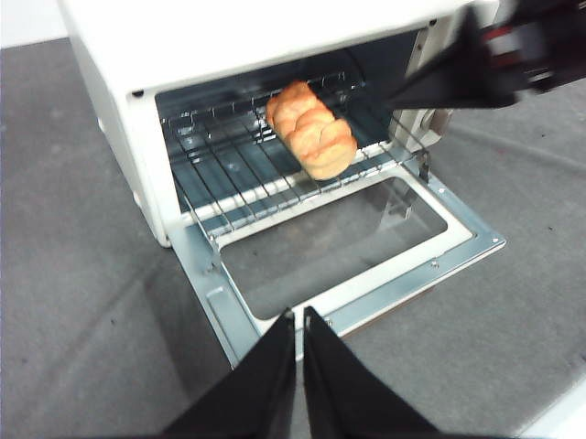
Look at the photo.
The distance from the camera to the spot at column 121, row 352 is 35.5 cm.
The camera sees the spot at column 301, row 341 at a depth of 29.3 cm.
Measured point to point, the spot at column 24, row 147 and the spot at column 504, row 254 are 56.7 cm apart.
